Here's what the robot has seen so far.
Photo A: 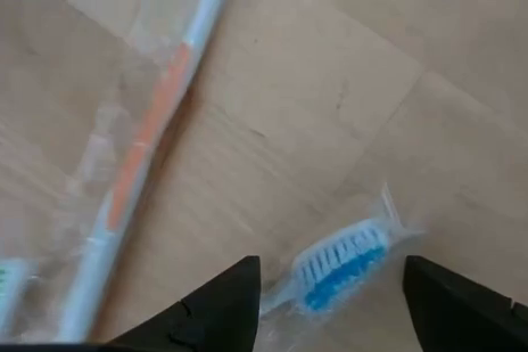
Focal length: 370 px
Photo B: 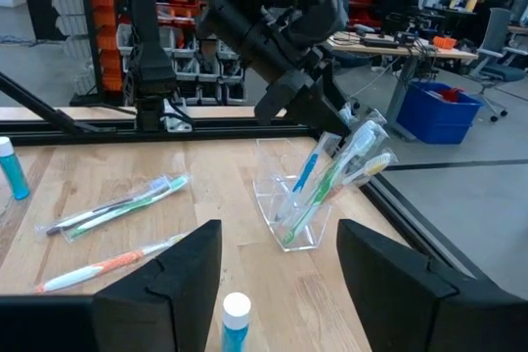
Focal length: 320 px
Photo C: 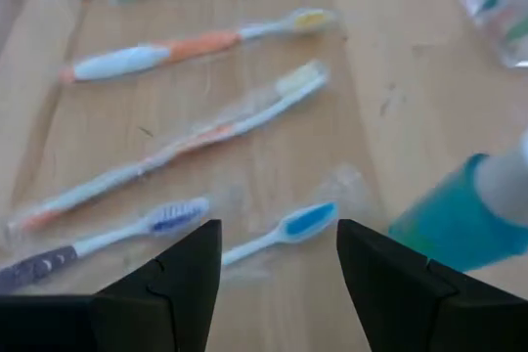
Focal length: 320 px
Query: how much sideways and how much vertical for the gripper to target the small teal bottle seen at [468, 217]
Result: 61 millimeters right, then 8 millimeters up.
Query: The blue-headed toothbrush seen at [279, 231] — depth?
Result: Roughly 156 millimeters.
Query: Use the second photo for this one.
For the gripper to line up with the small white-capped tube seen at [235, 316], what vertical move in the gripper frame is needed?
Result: 135 millimeters down.
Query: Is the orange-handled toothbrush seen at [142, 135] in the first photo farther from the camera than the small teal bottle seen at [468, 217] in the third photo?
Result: Yes.
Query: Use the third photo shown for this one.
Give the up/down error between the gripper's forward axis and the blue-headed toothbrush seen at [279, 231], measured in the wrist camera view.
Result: 24 millimeters down.
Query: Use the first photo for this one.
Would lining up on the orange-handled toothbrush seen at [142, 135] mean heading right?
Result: No.
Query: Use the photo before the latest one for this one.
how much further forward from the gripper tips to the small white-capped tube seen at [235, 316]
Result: Roughly 100 millimeters.
